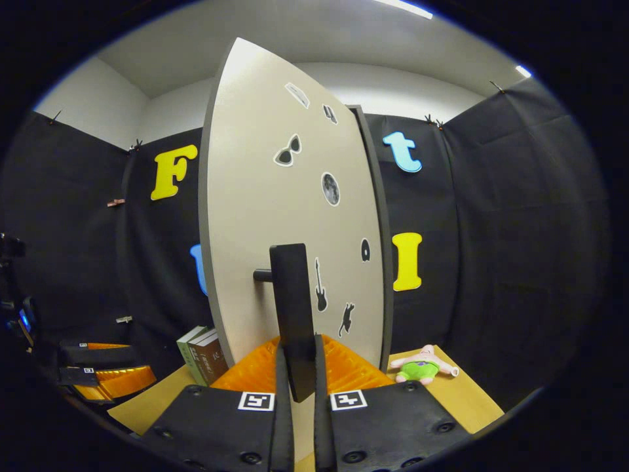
**Question:** camera to pixel 306,214 longer than camera to pixel 335,347?
A) No
B) Yes
**Answer:** B)

**Question:** Measure pixel 276,161 to pixel 325,110, straight line.
A) 11 cm
B) 19 cm
**Answer:** B)

**Question:** Where along the depth axis is pixel 451,350, counting from the camera?
A) 261 cm
B) 143 cm
C) 477 cm
D) 78 cm
**Answer:** D)

**Question:** Pixel 255,368 vs pixel 325,110, which is nearer the lens?
A) pixel 325,110
B) pixel 255,368
**Answer:** B)

